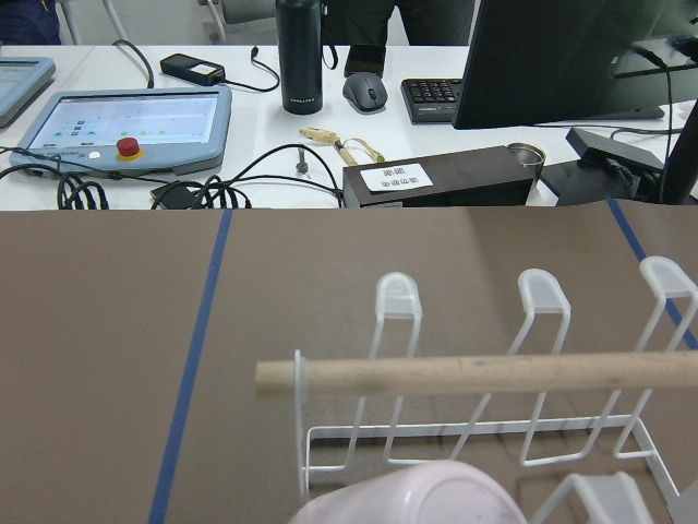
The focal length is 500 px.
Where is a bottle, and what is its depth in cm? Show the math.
Location: (297, 15)
Opposite edges: (280, 57), (321, 56)
Size in pixels = √((321 − 280)² + (57 − 56)²) = 41 px
Real size ≈ 6.6 cm
Depth = focal length × real size / size in pixels = 500 × 6.6 / 41 = 80.5 cm
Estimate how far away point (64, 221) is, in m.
0.500
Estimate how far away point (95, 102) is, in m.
0.830
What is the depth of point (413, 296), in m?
0.226
